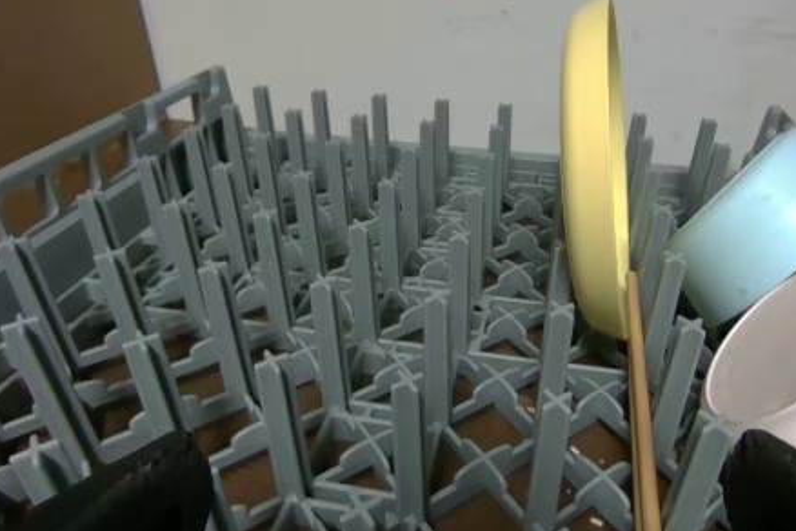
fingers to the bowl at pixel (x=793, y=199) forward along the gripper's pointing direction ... 7.2in
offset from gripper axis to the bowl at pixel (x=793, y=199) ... right by 6.0in, then down by 0.9in
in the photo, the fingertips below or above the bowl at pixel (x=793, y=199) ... below
